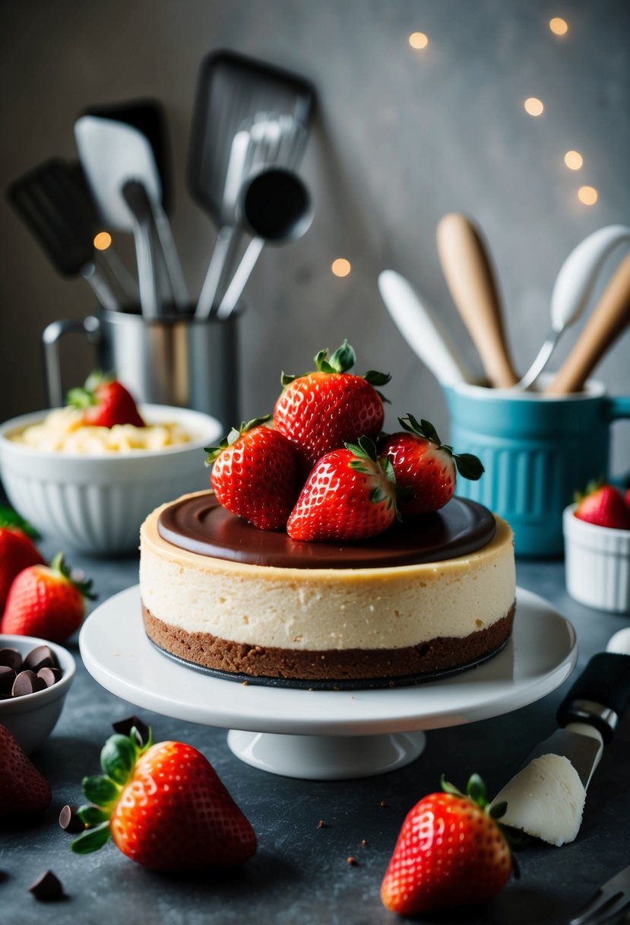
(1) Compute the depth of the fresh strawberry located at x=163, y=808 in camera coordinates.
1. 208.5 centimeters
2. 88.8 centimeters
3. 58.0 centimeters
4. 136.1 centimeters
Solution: 3. 58.0 centimeters
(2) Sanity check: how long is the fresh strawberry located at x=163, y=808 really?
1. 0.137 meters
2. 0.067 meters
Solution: 2. 0.067 meters
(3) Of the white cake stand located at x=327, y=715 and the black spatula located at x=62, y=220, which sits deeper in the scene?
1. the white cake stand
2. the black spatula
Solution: 2. the black spatula
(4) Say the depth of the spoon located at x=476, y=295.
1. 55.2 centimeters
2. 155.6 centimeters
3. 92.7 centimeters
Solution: 3. 92.7 centimeters
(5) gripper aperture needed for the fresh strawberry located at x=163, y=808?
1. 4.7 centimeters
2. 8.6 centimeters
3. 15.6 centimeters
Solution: 1. 4.7 centimeters
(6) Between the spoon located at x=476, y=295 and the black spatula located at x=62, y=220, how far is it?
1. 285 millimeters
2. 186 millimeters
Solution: 1. 285 millimeters
